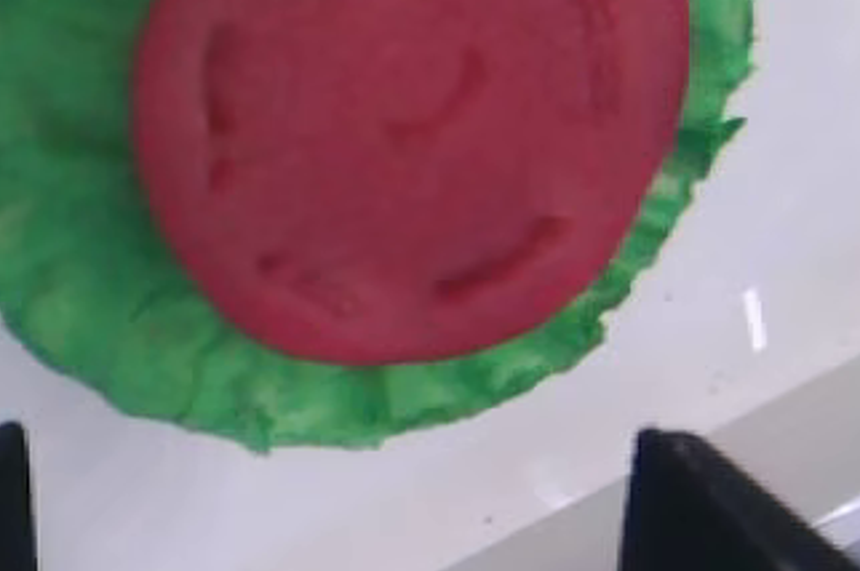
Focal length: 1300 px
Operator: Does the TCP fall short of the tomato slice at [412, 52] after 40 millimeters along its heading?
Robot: Yes.
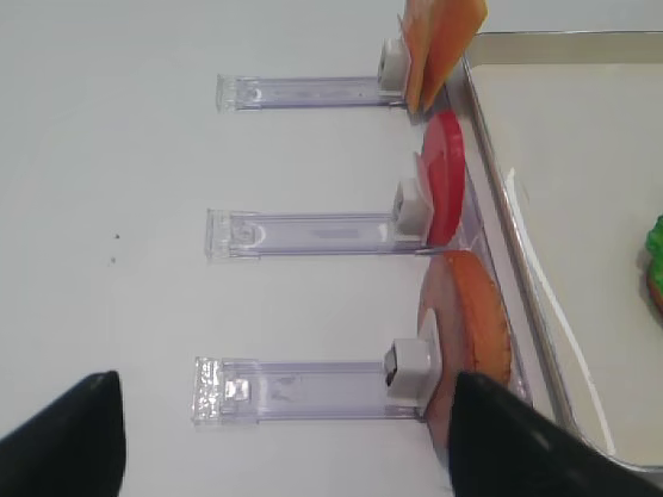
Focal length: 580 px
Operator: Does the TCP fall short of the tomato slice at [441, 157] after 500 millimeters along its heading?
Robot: No.
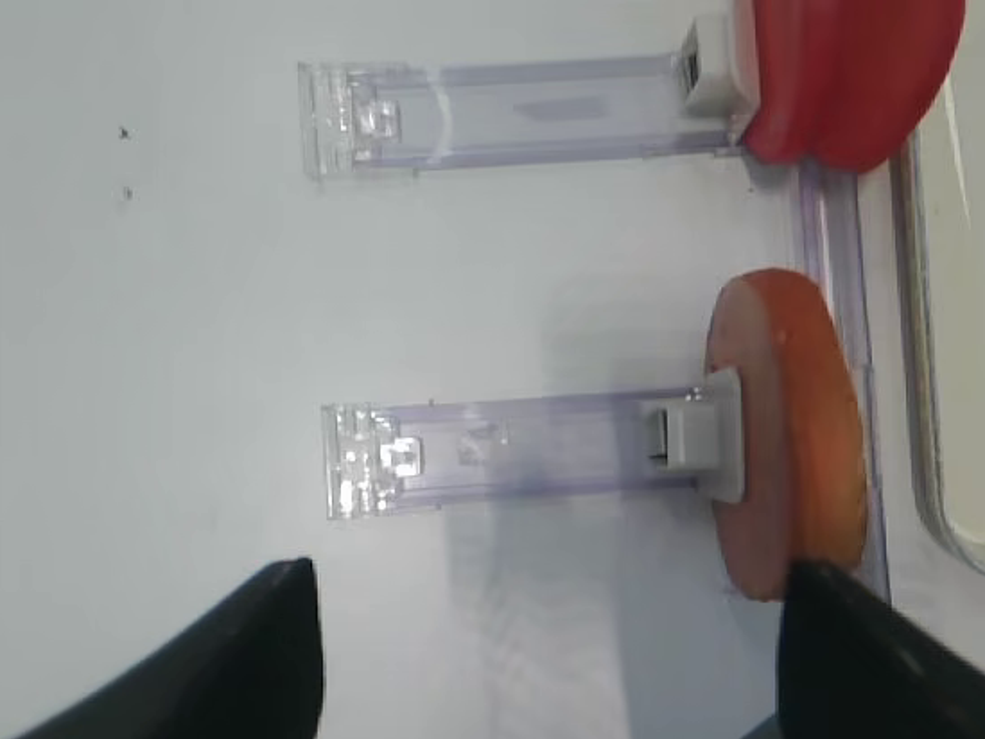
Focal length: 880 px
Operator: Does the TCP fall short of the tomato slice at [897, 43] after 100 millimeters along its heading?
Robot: Yes.
